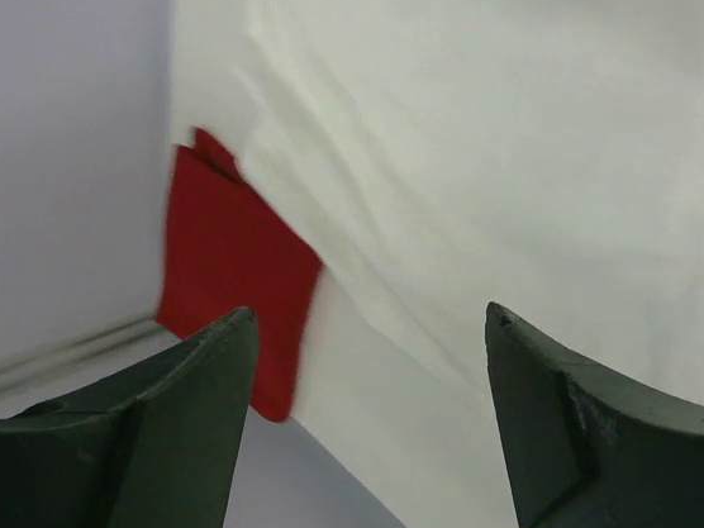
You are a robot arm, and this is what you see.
what is distance of the white cloth at (499, 141) to the camera The camera sees the white cloth at (499, 141) at a depth of 11.9 inches.
Estimate depth: the red shirt at (227, 269). Along the camera's viewing axis, the red shirt at (227, 269) is 19.9 inches out.
please estimate depth for the surface at (427, 345) The camera sees the surface at (427, 345) at a depth of 15.4 inches.
Report the depth value at the surface at (541, 514). The depth of the surface at (541, 514) is 3.9 inches.
what is distance of the surface at (309, 150) to the camera The range from the camera to the surface at (309, 150) is 16.4 inches.
